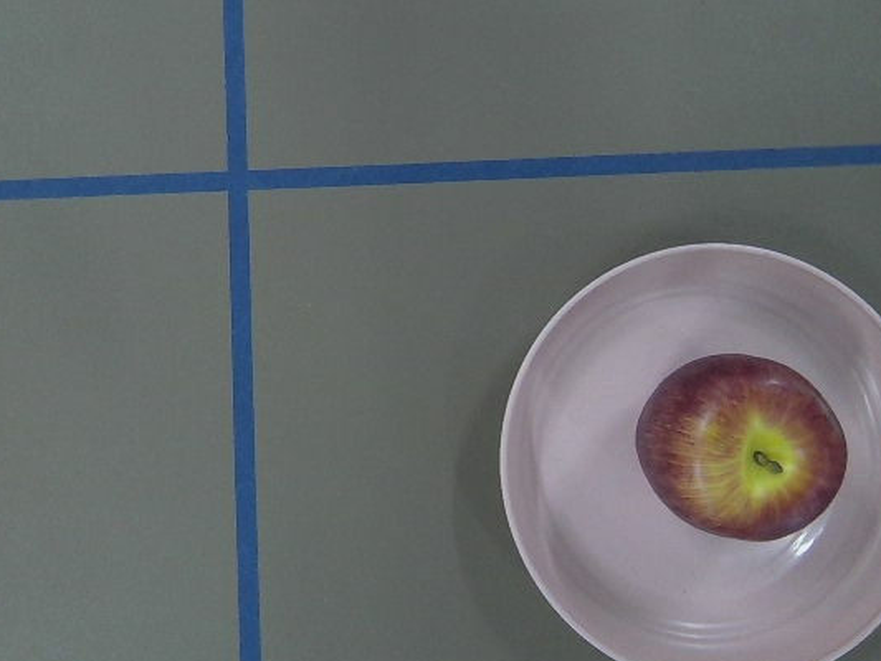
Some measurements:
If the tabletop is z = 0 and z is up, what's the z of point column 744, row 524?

2.7 in

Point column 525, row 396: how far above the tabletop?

0.8 in

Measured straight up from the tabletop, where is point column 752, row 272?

0.7 in

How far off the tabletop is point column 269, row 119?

0.0 in

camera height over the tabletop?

15.0 in

